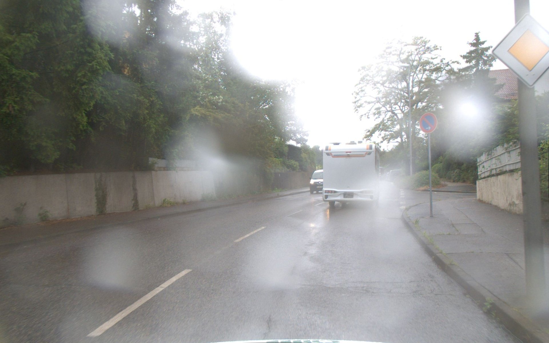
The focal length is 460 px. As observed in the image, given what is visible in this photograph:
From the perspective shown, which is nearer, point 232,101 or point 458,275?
point 458,275

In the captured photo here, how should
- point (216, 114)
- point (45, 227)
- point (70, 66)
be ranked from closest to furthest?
point (70, 66), point (45, 227), point (216, 114)

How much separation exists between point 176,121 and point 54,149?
540cm

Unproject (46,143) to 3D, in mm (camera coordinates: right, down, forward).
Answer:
(-5954, -618, 11824)

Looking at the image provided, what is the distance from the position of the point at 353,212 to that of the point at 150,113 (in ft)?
29.0

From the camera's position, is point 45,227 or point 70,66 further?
point 45,227

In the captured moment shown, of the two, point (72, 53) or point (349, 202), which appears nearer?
point (72, 53)

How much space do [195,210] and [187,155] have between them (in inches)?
234

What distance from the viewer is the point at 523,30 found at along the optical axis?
16.9 feet

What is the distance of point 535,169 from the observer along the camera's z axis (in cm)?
1185

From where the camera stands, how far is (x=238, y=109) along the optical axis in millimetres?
29830

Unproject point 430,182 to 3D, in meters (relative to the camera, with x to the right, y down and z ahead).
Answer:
(11.80, 1.03, 35.99)

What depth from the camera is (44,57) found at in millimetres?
13073

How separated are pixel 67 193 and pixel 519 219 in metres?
12.8

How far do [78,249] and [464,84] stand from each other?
7685 millimetres

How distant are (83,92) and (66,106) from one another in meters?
0.65

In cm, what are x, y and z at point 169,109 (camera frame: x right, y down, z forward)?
(-412, -212, 1742)

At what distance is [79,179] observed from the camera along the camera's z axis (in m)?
14.5

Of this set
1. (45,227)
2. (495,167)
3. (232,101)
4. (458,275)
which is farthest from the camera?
(232,101)

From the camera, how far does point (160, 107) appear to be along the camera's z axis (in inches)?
626

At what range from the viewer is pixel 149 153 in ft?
61.5

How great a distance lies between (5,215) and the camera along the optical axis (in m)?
11.4

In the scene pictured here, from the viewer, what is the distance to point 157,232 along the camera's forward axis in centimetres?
1174
